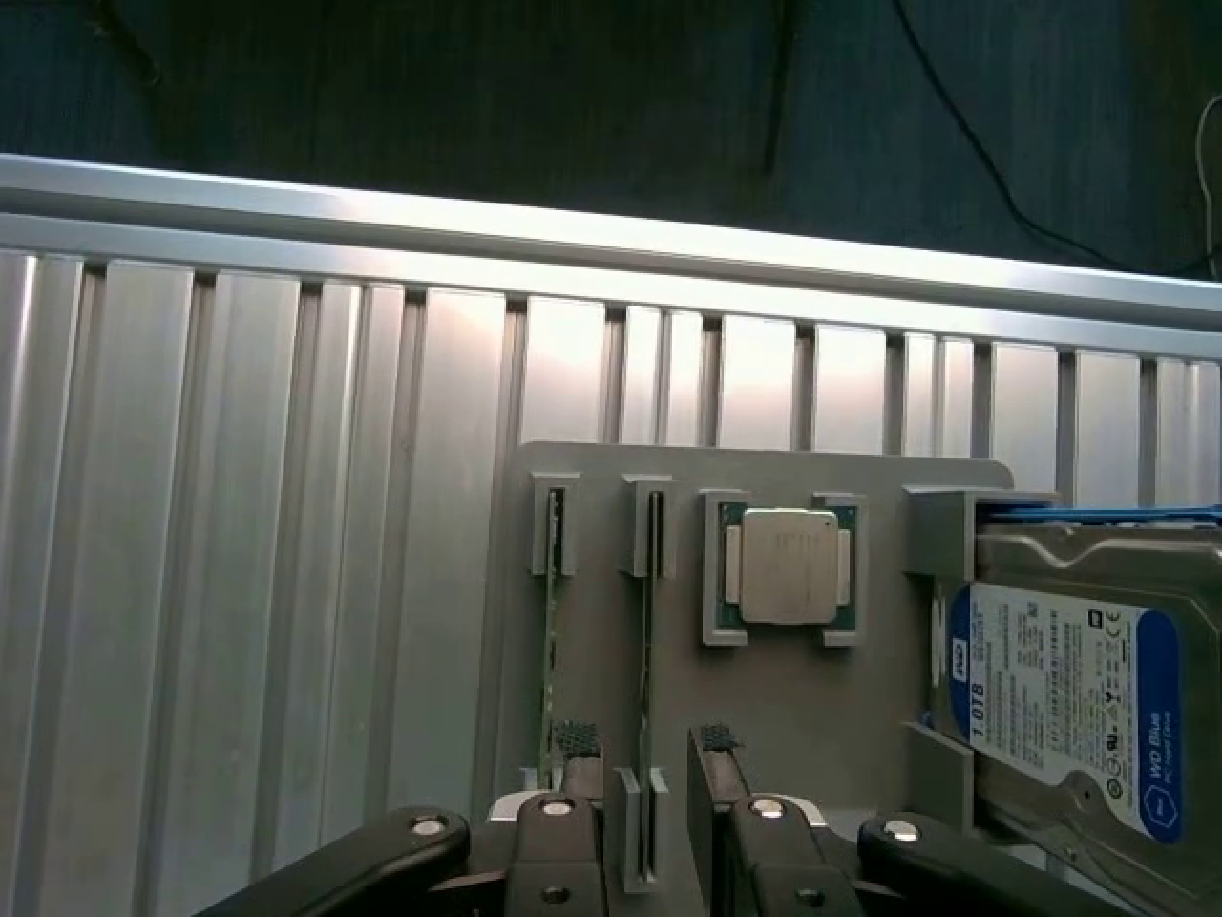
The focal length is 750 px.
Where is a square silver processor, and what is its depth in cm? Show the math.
Position in the image: (791, 545)
Edges: (787, 624), (791, 509)
Size in pixels = √((791 − 787)² + (624 − 509)²) = 115 px
Real size ≈ 4.3 cm
Depth = focal length × real size ÷ size in pixels = 750 × 4.3 ÷ 115 = 28.0 cm
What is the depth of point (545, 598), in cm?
28.9
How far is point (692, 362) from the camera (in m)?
0.307
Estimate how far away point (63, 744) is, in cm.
26.9
